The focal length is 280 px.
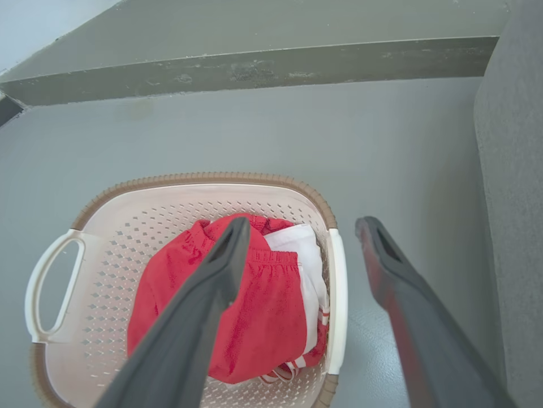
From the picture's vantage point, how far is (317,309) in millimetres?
282

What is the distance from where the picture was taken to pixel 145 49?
20.81 inches

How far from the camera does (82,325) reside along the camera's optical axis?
305mm

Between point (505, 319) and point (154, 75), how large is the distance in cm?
62.3

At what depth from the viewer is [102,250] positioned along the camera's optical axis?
0.328 meters

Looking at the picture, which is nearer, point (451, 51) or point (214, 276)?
point (214, 276)

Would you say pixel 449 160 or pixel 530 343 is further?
pixel 449 160

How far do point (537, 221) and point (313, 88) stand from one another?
0.401m

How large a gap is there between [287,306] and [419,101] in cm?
38.0

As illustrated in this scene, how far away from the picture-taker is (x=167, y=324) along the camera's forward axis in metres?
0.068

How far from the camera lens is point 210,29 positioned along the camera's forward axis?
513 millimetres

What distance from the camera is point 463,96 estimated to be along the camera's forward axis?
411mm

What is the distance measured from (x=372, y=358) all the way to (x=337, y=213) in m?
0.183

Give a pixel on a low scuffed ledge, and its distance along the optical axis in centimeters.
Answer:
(249,67), 48.5 centimeters

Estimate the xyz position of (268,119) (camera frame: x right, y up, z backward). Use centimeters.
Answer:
(-0.3, 14.7, -48.6)

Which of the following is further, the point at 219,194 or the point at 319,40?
the point at 319,40

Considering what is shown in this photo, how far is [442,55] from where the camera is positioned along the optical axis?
0.401 metres

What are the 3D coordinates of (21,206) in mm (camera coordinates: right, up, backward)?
(-476, -5, -548)
